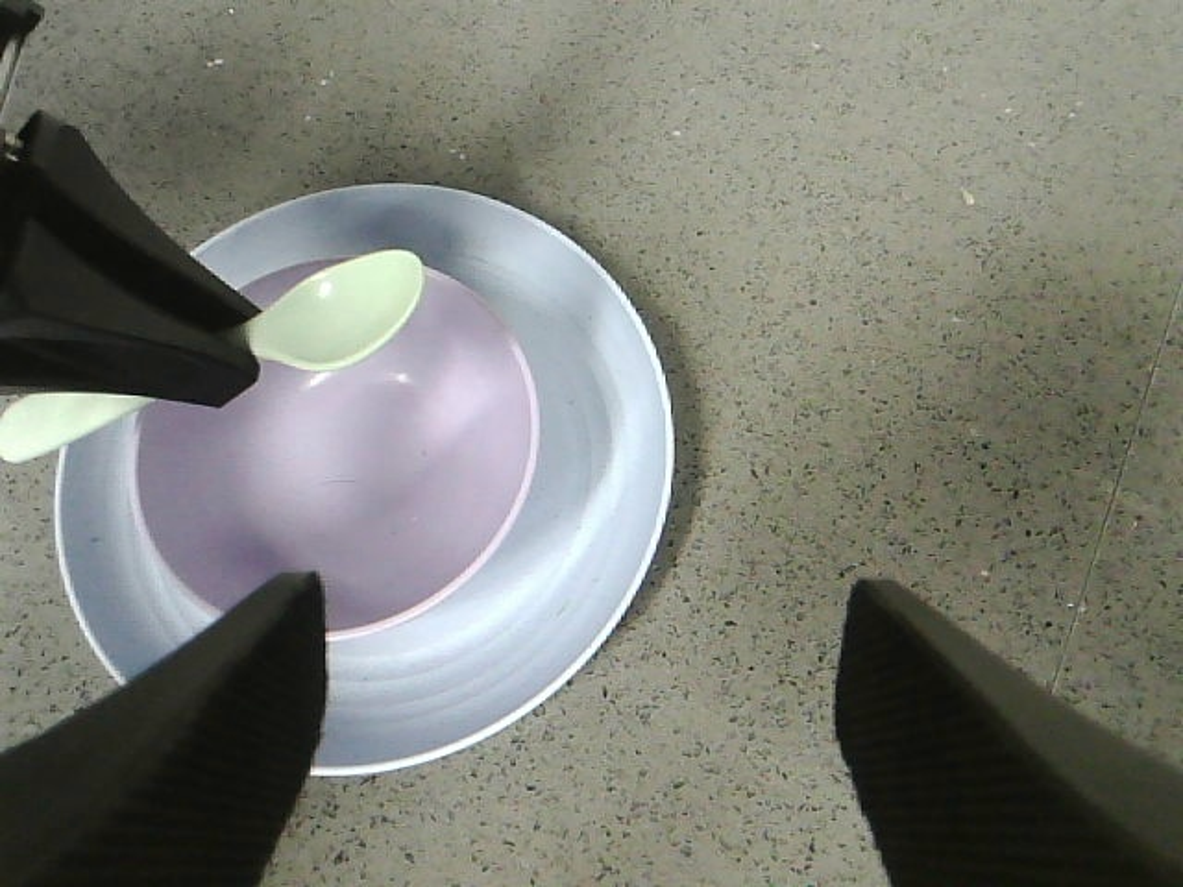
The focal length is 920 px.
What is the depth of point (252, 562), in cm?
31.7
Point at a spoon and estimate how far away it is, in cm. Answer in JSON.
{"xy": [342, 313], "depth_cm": 26.5}
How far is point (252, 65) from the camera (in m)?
0.447
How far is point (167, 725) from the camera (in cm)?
8.0
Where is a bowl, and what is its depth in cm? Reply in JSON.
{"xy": [376, 475], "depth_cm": 34.9}
